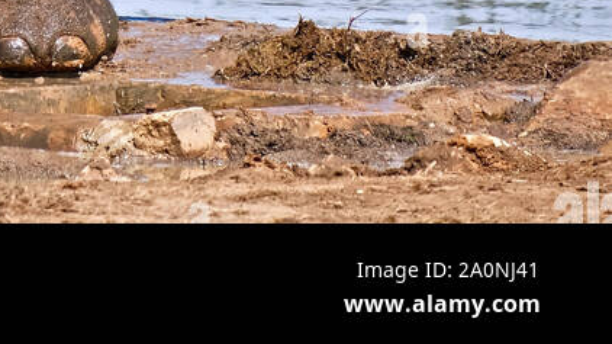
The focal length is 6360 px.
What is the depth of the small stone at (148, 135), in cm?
959.4
